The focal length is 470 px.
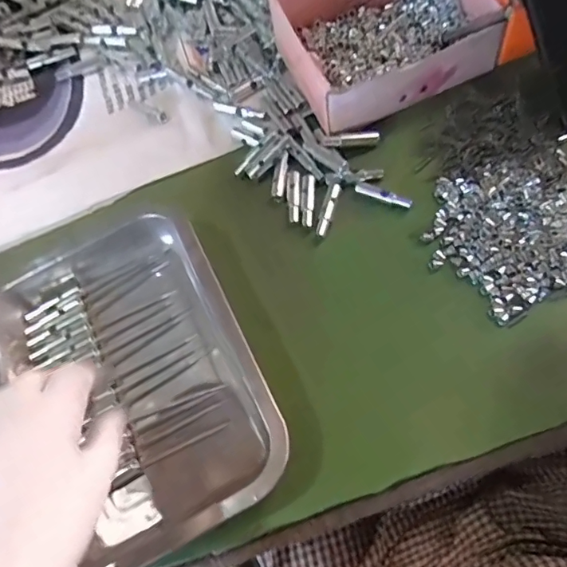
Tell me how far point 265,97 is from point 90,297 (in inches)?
9.70

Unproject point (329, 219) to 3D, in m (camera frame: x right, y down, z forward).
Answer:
(0.043, -0.054, 0.406)

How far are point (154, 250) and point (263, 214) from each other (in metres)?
0.100

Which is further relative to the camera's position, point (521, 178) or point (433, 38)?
point (433, 38)

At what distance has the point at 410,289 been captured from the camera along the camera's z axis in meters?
0.382

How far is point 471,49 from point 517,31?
4.1cm

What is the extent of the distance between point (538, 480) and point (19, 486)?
0.448m

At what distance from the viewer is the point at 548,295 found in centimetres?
34.0

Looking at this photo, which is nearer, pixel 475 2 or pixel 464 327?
pixel 464 327

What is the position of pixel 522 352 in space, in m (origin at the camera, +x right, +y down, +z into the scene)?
(0.183, 0.053, 0.330)

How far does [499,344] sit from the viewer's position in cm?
34.0

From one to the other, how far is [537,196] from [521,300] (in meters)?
0.092

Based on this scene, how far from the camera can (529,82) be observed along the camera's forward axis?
1.296ft

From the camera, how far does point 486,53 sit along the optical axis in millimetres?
413

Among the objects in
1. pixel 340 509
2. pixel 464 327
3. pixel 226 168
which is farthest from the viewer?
pixel 226 168

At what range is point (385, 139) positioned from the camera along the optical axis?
43.7cm

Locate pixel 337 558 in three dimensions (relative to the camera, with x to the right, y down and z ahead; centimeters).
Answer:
(5.4, 26.8, 43.2)

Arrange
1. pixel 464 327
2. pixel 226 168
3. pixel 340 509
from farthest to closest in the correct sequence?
pixel 226 168, pixel 464 327, pixel 340 509

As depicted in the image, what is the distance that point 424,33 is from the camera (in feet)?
1.460

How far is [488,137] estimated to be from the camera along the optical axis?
40.0 centimetres

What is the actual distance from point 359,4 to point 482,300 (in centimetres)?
31.8

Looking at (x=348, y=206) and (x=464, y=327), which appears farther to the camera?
(x=348, y=206)

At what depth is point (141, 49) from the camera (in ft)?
1.770
